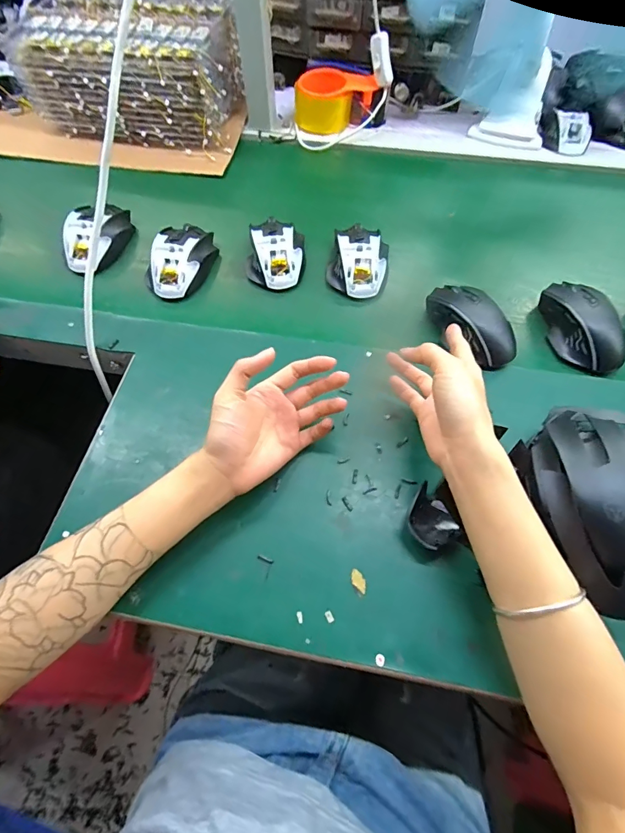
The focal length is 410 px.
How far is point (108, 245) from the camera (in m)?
0.514
